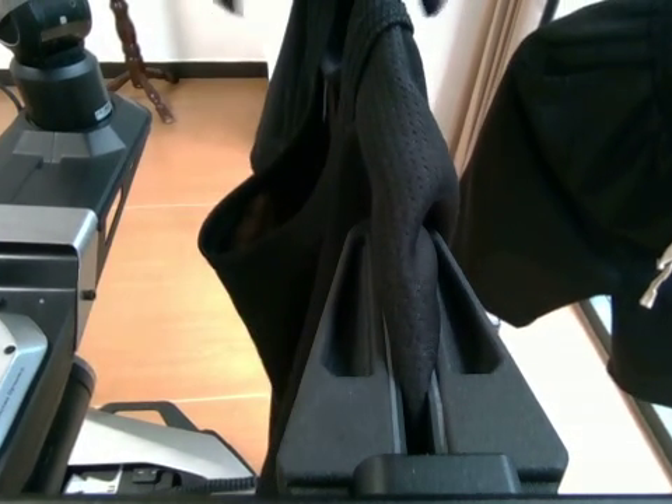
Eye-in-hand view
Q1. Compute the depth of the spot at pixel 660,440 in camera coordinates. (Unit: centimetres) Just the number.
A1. 108.1

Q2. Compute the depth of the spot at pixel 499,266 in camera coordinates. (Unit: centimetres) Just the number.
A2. 57.6

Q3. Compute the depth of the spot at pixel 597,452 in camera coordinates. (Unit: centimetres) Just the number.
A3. 106.3

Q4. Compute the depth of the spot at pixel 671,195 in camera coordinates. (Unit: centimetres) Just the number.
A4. 40.5

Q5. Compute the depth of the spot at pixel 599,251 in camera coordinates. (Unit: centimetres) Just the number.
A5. 49.8

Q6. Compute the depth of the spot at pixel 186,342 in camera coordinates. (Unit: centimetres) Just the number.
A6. 128.9

